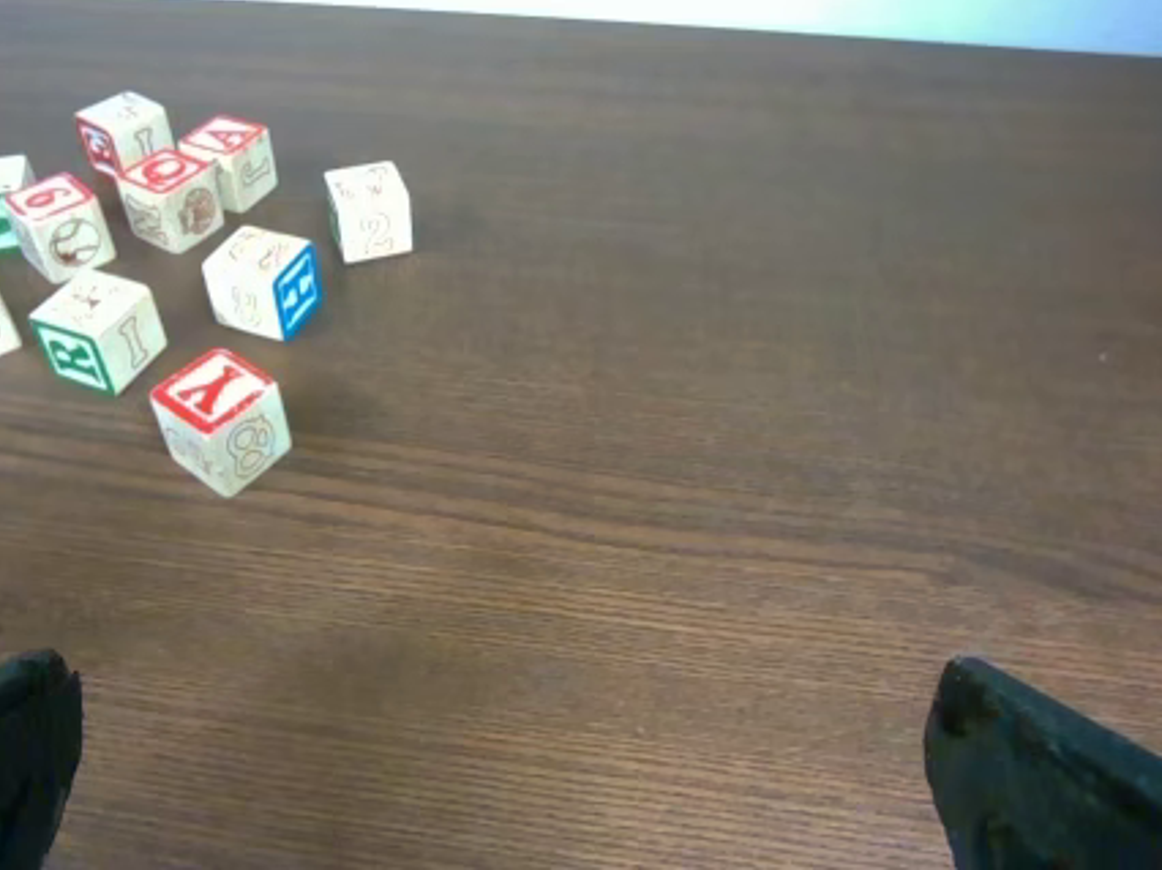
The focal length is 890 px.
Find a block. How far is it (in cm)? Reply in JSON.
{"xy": [219, 402], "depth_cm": 28.1}
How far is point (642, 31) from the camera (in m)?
0.58
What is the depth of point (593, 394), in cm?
33.3
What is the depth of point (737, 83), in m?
0.53
